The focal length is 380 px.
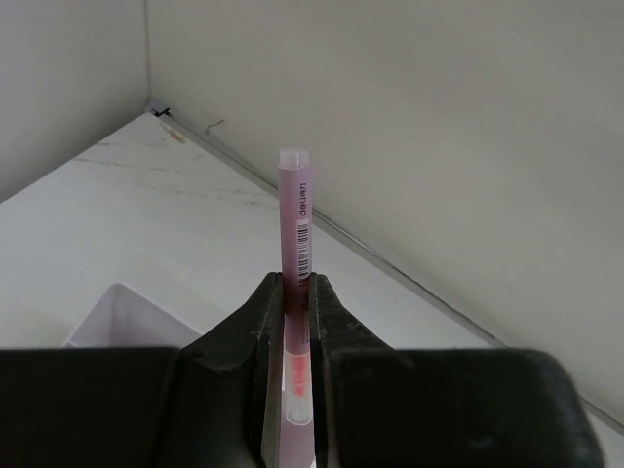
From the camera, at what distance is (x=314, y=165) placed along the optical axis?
0.516 meters

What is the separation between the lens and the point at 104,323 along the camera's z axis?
0.304 metres

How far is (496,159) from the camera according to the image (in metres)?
0.393

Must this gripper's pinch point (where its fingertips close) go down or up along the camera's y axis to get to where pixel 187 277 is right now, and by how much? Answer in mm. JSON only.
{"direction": "down", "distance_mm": 27}

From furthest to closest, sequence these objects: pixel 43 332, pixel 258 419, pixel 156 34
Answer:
pixel 156 34 → pixel 43 332 → pixel 258 419

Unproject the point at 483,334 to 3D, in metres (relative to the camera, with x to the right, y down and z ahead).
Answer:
(0.250, 0.141, 0.562)

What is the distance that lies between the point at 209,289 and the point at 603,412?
1.967 feet

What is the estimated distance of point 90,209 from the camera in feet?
1.434

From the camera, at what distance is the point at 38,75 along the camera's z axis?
395 mm

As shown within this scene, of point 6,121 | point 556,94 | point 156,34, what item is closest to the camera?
point 556,94

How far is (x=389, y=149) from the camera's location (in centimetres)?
44.5

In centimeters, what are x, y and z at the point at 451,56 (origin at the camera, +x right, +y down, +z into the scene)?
(12.7, -16.9, 34.9)

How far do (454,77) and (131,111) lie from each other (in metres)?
0.448

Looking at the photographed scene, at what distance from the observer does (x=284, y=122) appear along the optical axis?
1.610 ft

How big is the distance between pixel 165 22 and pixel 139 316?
381 millimetres

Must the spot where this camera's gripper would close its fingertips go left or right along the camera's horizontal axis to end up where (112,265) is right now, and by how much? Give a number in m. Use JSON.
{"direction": "left", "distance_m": 0.214}

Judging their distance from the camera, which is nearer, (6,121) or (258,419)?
(258,419)

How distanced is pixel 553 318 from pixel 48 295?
1.946ft

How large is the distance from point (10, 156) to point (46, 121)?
55 millimetres

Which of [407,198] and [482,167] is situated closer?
[482,167]

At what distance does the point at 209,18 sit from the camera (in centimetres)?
44.1

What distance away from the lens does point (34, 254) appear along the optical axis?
1.281 feet

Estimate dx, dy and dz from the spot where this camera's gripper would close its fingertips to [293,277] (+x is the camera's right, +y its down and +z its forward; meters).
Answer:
(-0.002, -0.003, -0.013)

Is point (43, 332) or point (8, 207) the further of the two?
point (8, 207)

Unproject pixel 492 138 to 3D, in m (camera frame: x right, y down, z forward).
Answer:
(0.179, -0.101, 0.381)

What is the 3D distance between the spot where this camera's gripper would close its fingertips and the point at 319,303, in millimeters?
43

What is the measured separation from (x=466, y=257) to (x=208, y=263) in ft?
1.079
